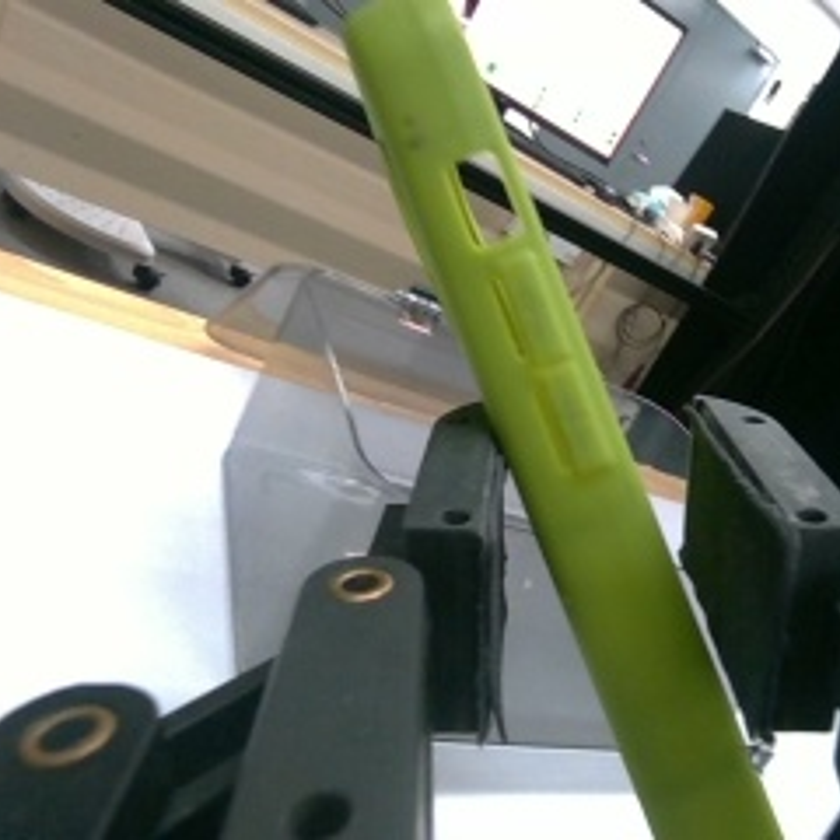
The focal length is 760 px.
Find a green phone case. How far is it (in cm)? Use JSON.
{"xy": [439, 131], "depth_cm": 11.1}
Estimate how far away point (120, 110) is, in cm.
123.3
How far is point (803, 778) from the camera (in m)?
0.377
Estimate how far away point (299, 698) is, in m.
0.055
